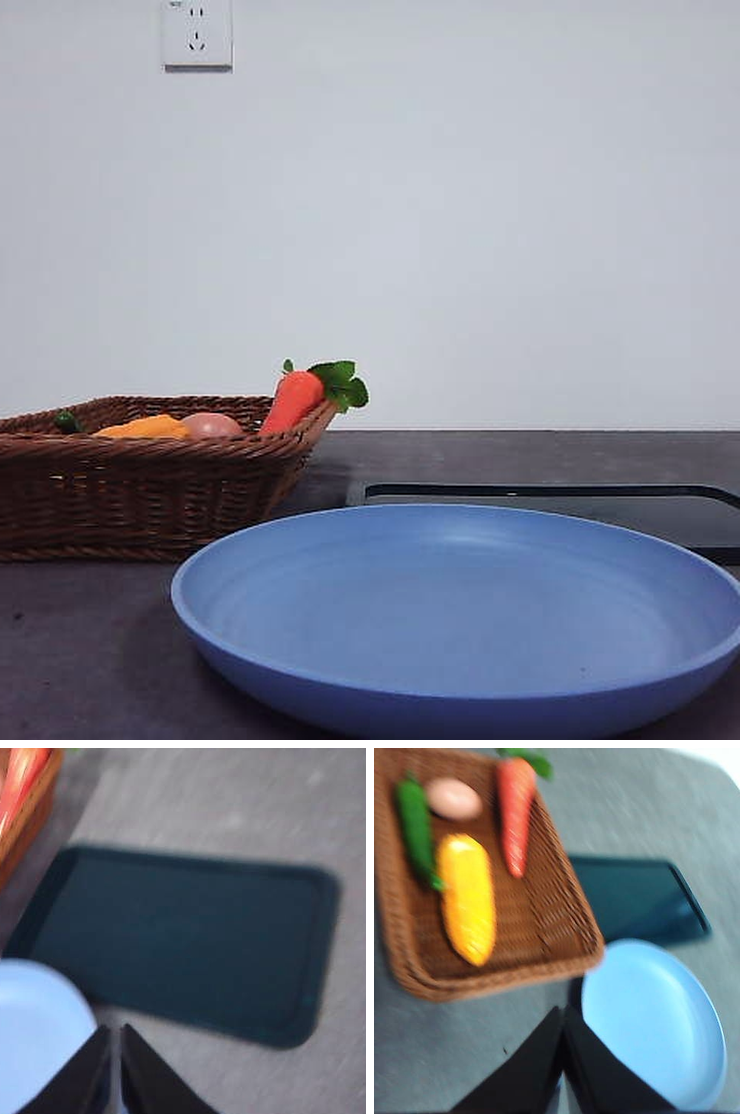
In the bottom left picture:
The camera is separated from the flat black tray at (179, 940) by 41 cm.
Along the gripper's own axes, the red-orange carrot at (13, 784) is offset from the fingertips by 10 cm to the left, 2 cm up and 41 cm forward.
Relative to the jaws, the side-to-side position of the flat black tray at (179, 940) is 6 cm to the right.
